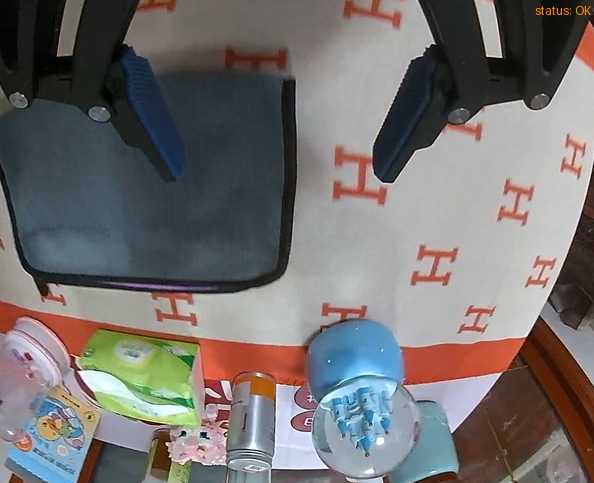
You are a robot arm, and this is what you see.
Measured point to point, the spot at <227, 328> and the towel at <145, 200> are 16 cm apart.
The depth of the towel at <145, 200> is 23 cm.
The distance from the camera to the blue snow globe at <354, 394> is 25 cm.
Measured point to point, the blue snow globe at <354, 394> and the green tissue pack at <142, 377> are 21 cm apart.
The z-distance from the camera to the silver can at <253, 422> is 28 cm.
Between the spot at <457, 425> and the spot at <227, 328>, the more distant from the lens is the spot at <457, 425>.
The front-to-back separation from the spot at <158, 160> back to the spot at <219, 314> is 21 cm.
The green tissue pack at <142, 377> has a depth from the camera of 26 cm.
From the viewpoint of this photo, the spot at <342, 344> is 27 cm away.
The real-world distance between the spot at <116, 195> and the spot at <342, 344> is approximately 24 cm.
